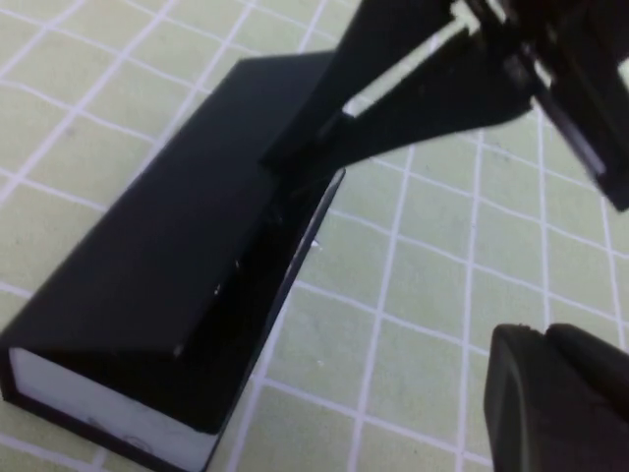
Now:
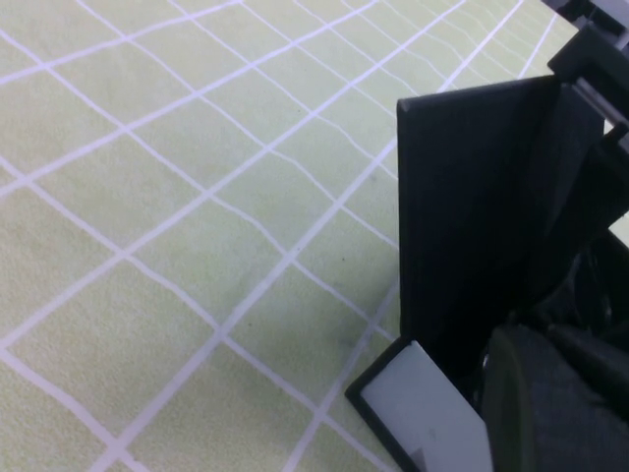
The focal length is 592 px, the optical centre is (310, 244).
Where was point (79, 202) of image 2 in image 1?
out of view
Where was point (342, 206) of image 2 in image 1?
[23, 179]
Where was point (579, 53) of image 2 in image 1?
moved
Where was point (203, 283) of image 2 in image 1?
out of view
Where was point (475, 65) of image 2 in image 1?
out of view
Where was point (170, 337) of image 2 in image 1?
out of view
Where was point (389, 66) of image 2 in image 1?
out of view
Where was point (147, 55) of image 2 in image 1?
out of view
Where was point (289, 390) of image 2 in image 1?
out of view
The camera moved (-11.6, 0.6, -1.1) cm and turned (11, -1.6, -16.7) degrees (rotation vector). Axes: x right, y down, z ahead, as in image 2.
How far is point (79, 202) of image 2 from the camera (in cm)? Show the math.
Same point in image 1: out of view, so can't triangulate
Depth by eye ≈ 19.2 cm
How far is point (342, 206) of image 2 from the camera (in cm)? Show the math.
Same point in image 1: (23, 179)
Lens distortion: small
Corrected for the turn = (23, 179) rotated by (-11, 1.6, 16.7) degrees = (61, 216)
Parallax in x = 61 - 342 = -281 px
Pixels from centre = 61 - 310 = -249 px
Depth = (focal length * move right - pixels from centre * move ahead) / parallax = (592 * (-11.6) - (-249) * (-1.1)) / (-281) = (-6867.2 - 273.9) / (-281) = -7141.1 / (-281) = 25.4 cm
